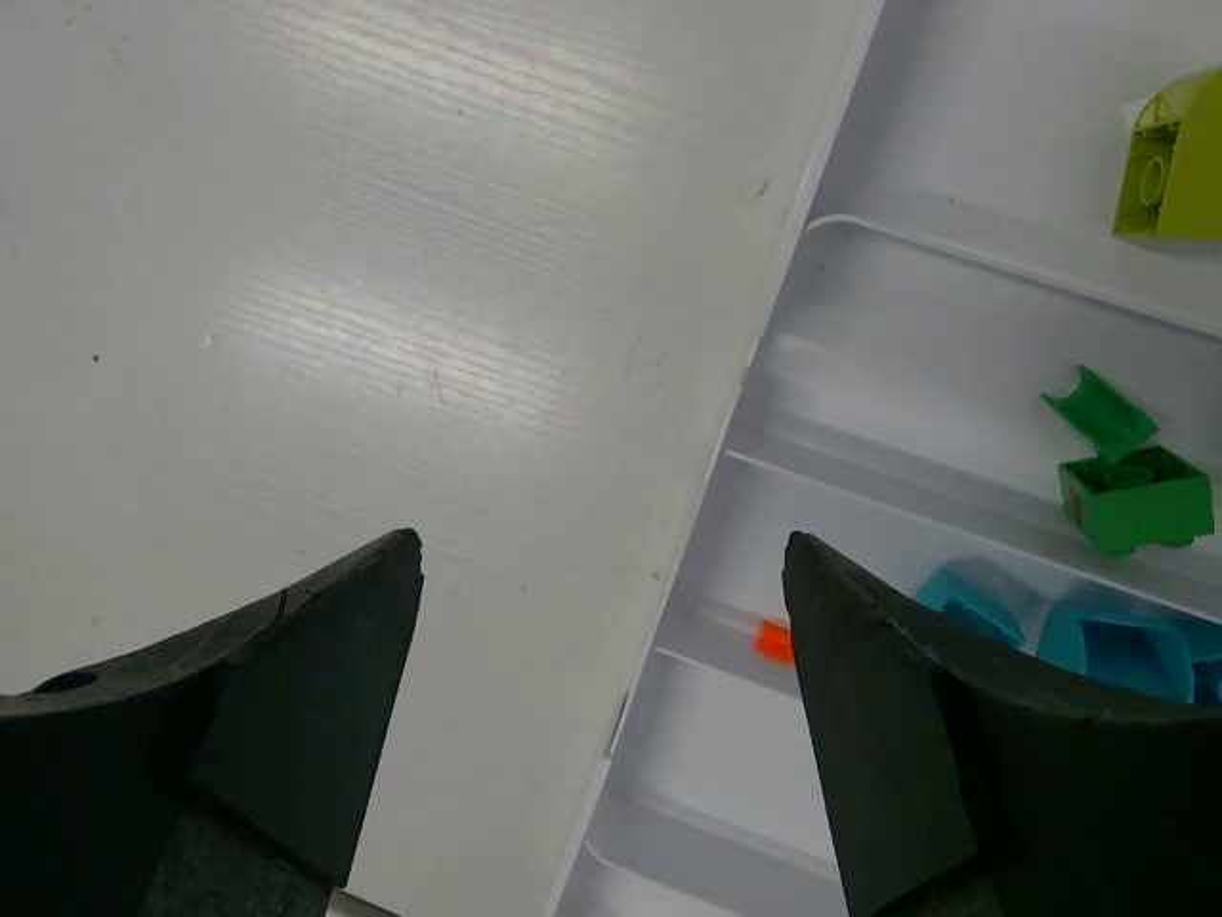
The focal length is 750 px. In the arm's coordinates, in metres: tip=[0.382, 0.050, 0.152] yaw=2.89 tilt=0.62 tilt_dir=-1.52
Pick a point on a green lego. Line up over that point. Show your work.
Green lego: at (1173, 176)
Going straight down, the gripper lands at: (695, 400)
Error right in the picture ~ 0.132 m
Error up in the picture ~ 0.073 m
Picture right, in the arm's axes = (cos(yaw), sin(yaw)) = (cos(2.89), sin(2.89)) = (-0.969, 0.249)
Picture up, in the arm's axes = (-sin(yaw), cos(yaw)) = (-0.249, -0.969)
Move = error right * picture right + error up * picture up = 0.132 * (-0.969, 0.249) + 0.073 * (-0.249, -0.969) = (-0.146, -0.038) m
Target = tip + move = (0.382, 0.050) + (-0.146, -0.038) = (0.236, 0.012) m
Distance to move = sqrt((-0.146)**2 + (-0.038)**2) = 0.151 m
Lined up before the move (within 0.02 m)? 0.151 >= 0.02, so no
